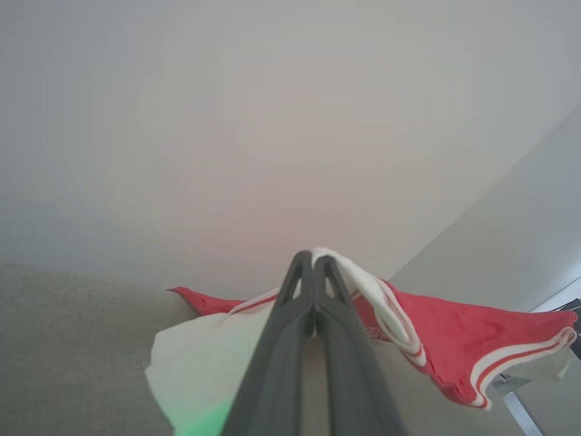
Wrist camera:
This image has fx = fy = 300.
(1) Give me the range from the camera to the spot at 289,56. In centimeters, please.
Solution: 33.4 cm
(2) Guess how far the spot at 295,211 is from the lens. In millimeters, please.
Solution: 470 mm
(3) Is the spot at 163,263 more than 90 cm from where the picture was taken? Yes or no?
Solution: No
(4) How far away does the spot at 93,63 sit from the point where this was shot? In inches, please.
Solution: 11.8 in
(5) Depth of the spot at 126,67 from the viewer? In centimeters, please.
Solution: 30.9 cm
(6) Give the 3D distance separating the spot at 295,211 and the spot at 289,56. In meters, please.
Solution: 0.220 m
